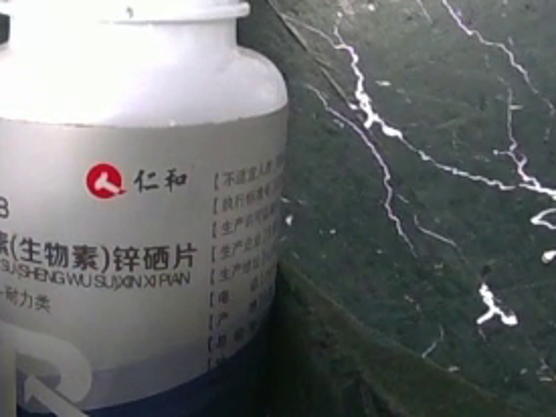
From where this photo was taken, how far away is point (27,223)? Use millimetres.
103 mm

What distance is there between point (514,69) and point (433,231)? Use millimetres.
44 mm

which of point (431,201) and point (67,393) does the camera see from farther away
point (431,201)

